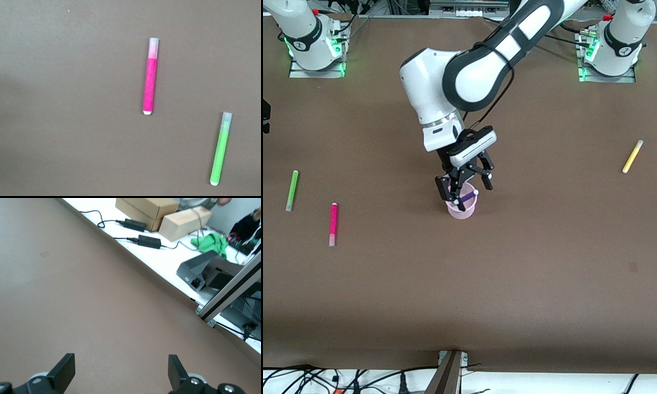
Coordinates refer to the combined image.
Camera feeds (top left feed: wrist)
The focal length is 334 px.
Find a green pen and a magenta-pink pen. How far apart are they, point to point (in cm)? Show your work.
Green pen: pixel (220, 148), depth ≈ 58.8 cm
Magenta-pink pen: pixel (151, 76), depth ≈ 57.6 cm
Difference across the image ≈ 17.4 cm
Depth difference = 58.8 - 57.6 = 1.2 cm
Distance = sqrt(difference across the image^2 + depth difference^2) = sqrt(17.4^2 + 1.2^2) = 17.4 cm
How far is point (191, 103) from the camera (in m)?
0.591
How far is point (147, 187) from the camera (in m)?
0.601
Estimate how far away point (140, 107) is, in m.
0.590
